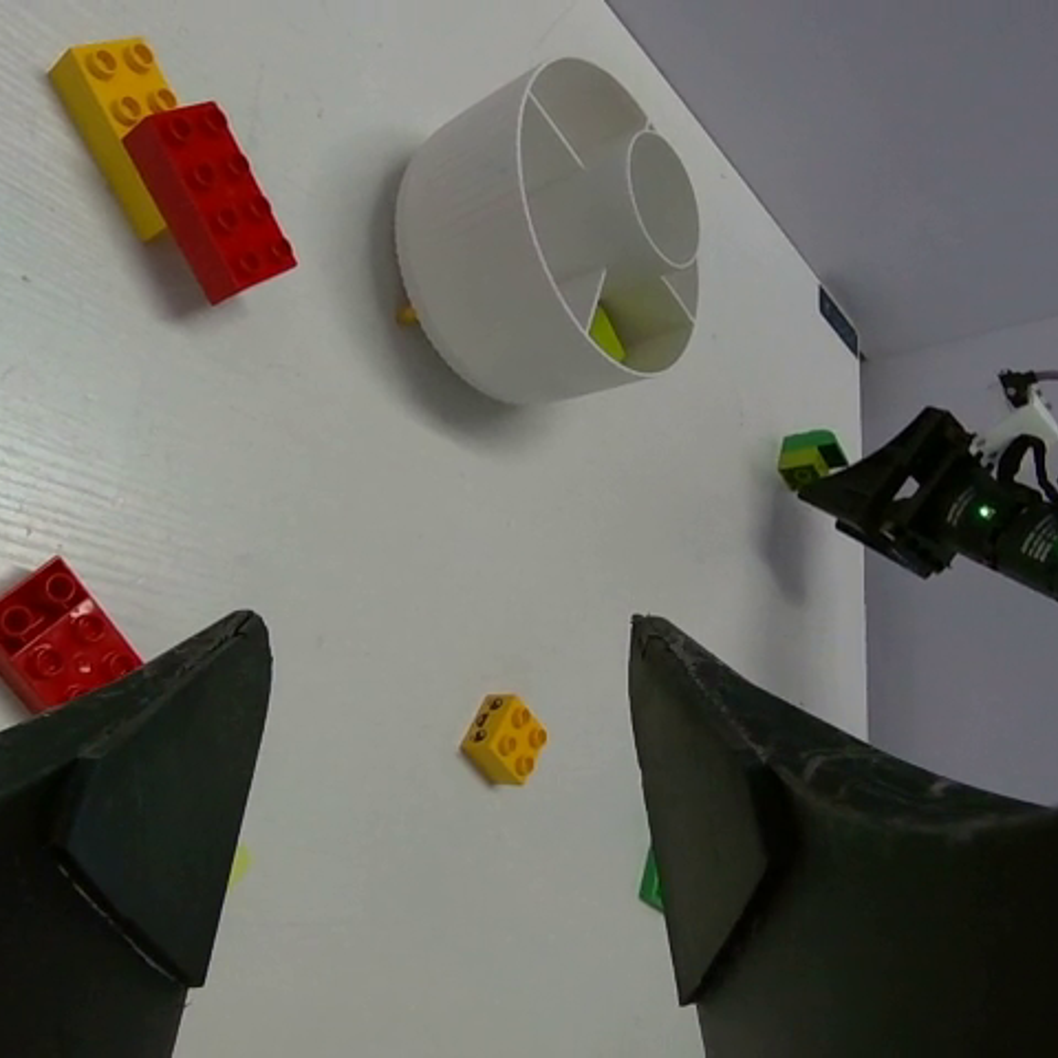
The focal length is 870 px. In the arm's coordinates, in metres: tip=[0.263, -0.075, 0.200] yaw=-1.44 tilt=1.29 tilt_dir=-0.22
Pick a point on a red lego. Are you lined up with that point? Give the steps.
Red lego: at (192, 166)
Where the gripper would land, going straight down: (30, 680)
Gap right in the image ≈ 0.020 m
Gap up in the image ≈ 0.174 m
Image right, in the arm's axes = (cos(yaw), sin(yaw)) = (cos(-1.44), sin(-1.44)) = (0.130, -0.991)
Image up, in the arm's axes = (-sin(yaw), cos(yaw)) = (0.991, 0.130)
Move = gap right × image right + gap up × image up = 0.020 × (0.130, -0.991) + 0.174 × (0.991, 0.130) = (0.175, 0.003) m
Target = tip + move = (0.263, -0.075) + (0.175, 0.003) = (0.438, -0.072) m
Length of the move = √(0.175² + 0.003²) = 0.175 m
Lined up (within 0.02 m)? 0.175 ≥ 0.02, so no
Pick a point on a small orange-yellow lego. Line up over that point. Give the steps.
Small orange-yellow lego: at (505, 739)
Where the gripper would land, going straight down: (30, 680)
Gap right in the image ≈ 0.217 m
Gap up in the image ≈ -0.014 m
Image right, in the arm's axes = (cos(yaw), sin(yaw)) = (cos(-1.44), sin(-1.44)) = (0.130, -0.991)
Image up, in the arm's axes = (-sin(yaw), cos(yaw)) = (0.991, 0.130)
Move = gap right × image right + gap up × image up = 0.217 × (0.130, -0.991) + (-0.014) × (0.991, 0.130) = (0.014, -0.217) m
Target = tip + move = (0.263, -0.075) + (0.014, -0.217) = (0.277, -0.292) m
Length of the move = √(0.014² + (-0.217)²) = 0.217 m
Already lined up (within 0.02 m)? 0.217 ≥ 0.02, so no
